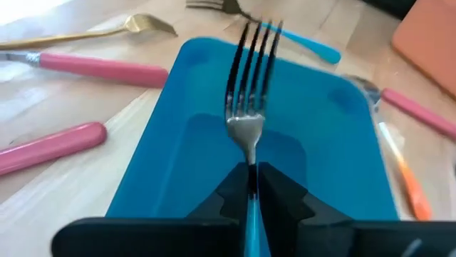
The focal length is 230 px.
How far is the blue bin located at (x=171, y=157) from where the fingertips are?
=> approximately 79 mm
